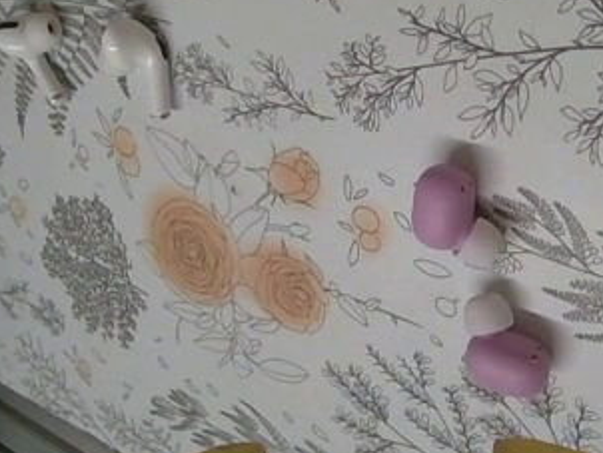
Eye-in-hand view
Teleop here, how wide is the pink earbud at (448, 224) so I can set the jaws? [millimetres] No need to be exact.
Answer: 15 mm
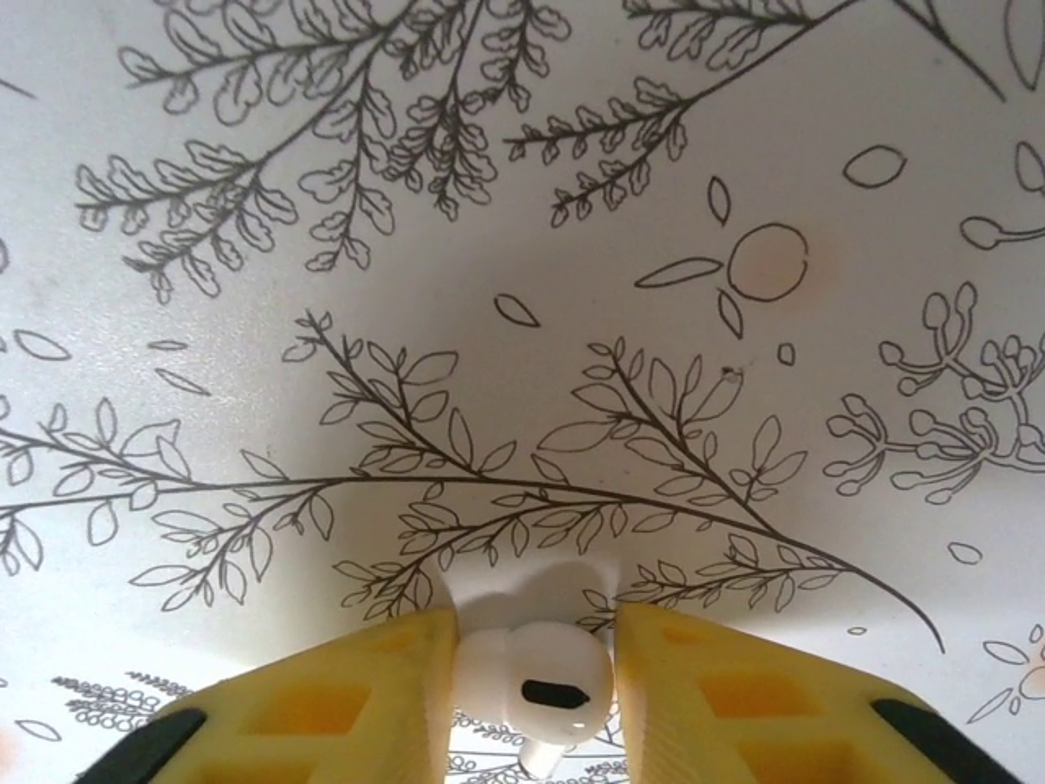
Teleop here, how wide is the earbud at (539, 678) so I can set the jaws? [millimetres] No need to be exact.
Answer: 21 mm
